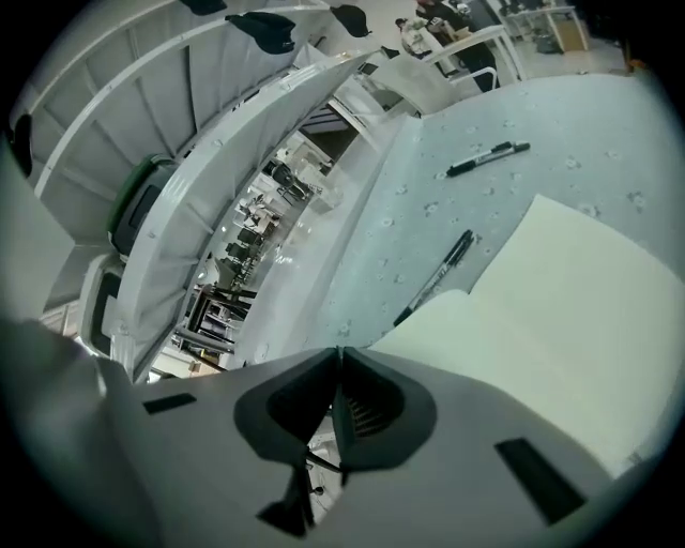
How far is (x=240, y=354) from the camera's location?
59.2 centimetres

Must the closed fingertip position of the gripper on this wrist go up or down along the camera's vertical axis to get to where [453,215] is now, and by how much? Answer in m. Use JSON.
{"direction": "up", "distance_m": 0.126}

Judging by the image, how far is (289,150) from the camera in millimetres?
2791

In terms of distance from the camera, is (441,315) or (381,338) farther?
(381,338)

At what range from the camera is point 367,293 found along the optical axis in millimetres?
242

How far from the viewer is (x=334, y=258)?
0.376 metres

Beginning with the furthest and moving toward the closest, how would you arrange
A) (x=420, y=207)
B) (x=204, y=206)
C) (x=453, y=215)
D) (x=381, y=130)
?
(x=381, y=130), (x=204, y=206), (x=420, y=207), (x=453, y=215)

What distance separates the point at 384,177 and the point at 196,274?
2.910 feet

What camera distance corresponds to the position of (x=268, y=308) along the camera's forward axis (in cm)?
56.4

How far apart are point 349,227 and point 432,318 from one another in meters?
0.307

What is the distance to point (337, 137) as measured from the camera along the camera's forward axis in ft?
10.913

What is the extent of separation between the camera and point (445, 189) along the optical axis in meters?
0.211

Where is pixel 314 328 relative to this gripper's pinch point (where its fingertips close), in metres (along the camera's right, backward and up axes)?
(-0.049, -0.181, -0.055)

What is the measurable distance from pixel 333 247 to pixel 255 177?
28.84 inches

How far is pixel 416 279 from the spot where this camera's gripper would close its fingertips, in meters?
0.136

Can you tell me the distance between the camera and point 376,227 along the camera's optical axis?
0.277m

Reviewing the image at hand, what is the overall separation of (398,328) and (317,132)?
5240 millimetres

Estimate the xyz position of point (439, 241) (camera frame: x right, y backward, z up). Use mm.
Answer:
(122, -189, 37)

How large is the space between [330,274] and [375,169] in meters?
0.376

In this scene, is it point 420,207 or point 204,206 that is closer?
point 420,207

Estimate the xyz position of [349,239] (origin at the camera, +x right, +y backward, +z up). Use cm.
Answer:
(1.2, -36.9, 7.1)

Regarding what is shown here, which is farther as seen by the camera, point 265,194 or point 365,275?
point 265,194

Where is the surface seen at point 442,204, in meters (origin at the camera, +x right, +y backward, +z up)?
(0.144, -0.206, 0.095)

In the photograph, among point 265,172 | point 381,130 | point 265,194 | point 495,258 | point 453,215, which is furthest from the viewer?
point 265,194

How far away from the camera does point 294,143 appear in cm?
268.2

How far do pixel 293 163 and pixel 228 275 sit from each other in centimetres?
138.7

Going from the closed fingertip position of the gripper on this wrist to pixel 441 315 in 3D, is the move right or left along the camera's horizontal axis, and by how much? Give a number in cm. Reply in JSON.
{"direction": "right", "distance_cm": 10.5}
